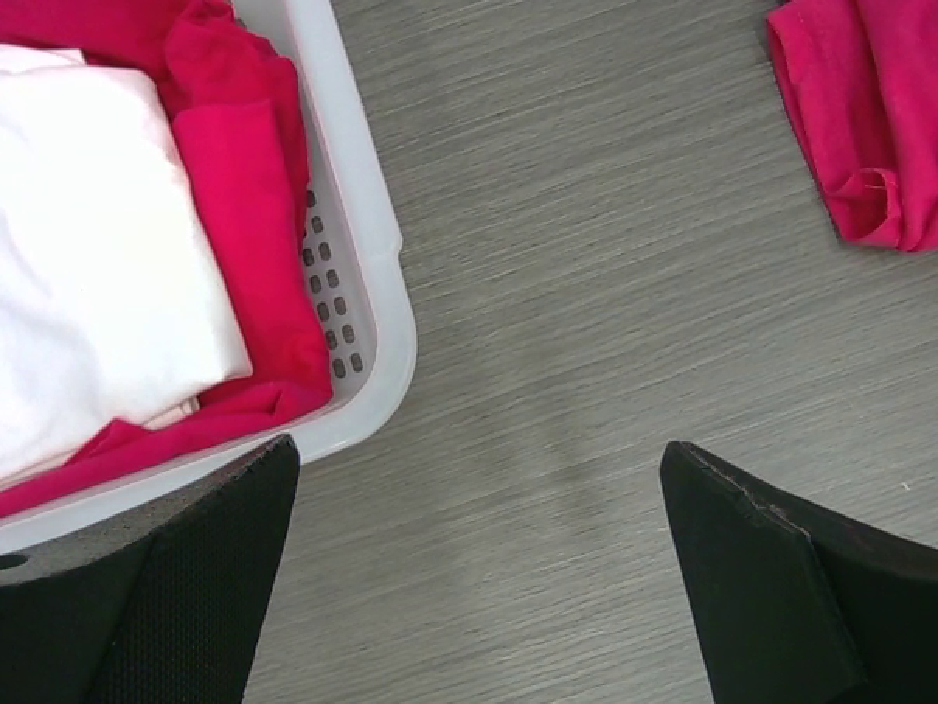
**Of the two upright gridlines in a rule-of-thirds overlay, which one, left or right, is more distant from the red cloth located at 233,170?**
right

**Using clock directions with 12 straight ahead, is the red t-shirt located at 901,125 nearer 9 o'clock or 3 o'clock for someone behind the camera facing the same way?**
3 o'clock

